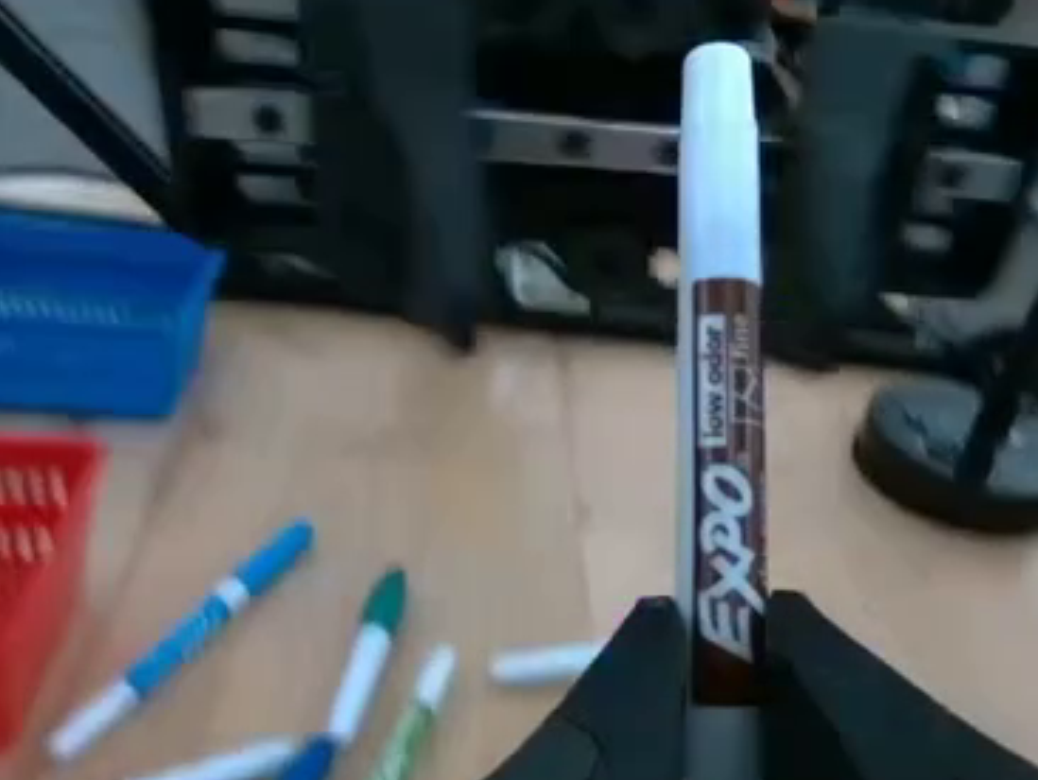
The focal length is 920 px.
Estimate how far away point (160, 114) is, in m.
0.176
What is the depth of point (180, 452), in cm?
43.5
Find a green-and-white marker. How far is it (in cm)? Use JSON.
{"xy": [389, 778], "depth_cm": 30.0}
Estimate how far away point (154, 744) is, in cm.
30.1
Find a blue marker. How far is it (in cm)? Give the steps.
Position in the image: (256, 574)
Edge pixels: (55, 755), (310, 529)
Span in pixels = √((310 - 55)² + (755 - 529)²) = 341 px
Actual span ≈ 12.8 cm
Distance = focal length × actual span / span in pixels = 920 × 12.8 / 341 = 34.5 cm
